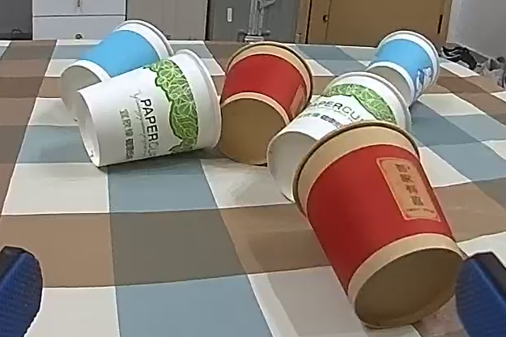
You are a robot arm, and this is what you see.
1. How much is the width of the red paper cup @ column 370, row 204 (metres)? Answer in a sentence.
The estimated width of the red paper cup @ column 370, row 204 is 0.063m.
